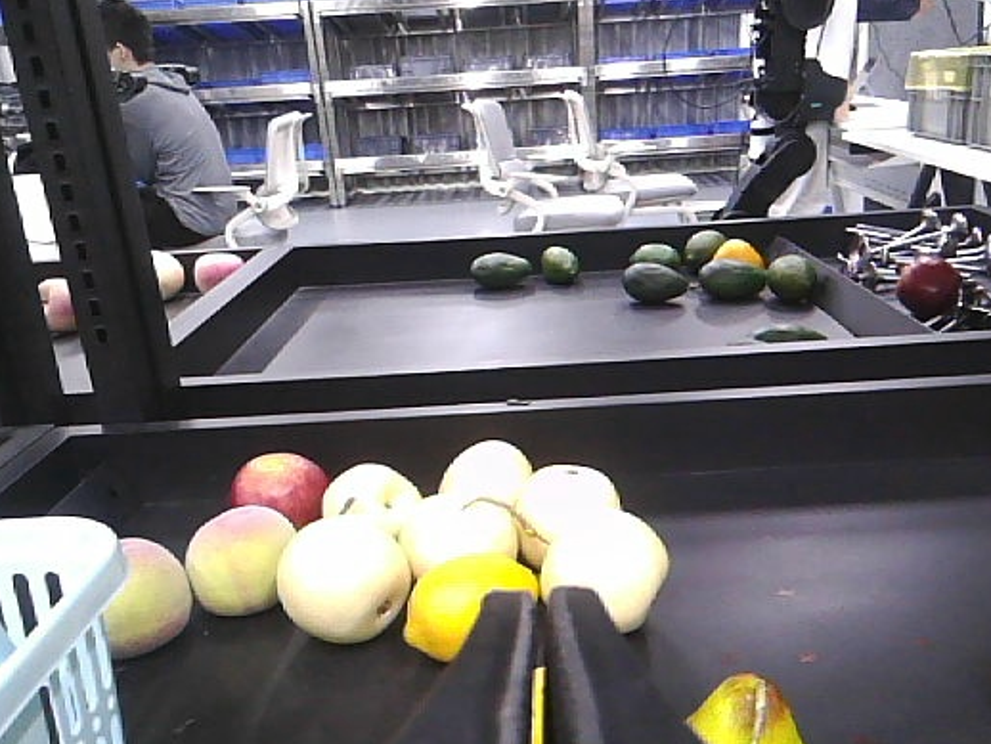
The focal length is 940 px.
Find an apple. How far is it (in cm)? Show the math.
Pixel: (343, 572)
Endpoints: (297, 534), (388, 624)
Size in the image = sqrt((388 - 297)**2 + (624 - 534)**2) = 128 px
True size ~ 8.5 cm
Distance = focal length * true size / size in the image = 940 * 8.5 / 128 = 62.4 cm
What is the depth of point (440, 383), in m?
0.932
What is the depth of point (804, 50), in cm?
230.7
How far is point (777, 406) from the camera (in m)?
0.829
